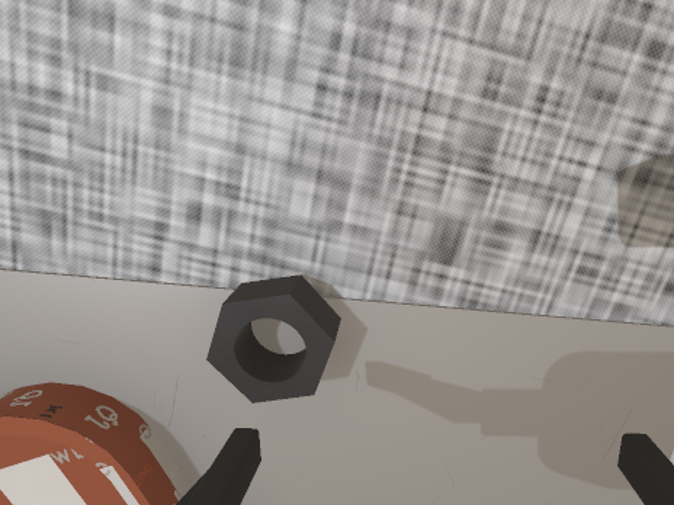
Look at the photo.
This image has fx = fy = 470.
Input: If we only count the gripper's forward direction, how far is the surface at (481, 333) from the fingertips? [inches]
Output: 2.5
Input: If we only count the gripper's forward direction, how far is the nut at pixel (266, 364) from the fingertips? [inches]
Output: 2.0
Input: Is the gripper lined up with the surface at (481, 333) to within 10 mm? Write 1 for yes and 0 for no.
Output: 0
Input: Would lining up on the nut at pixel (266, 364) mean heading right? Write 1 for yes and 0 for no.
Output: 0
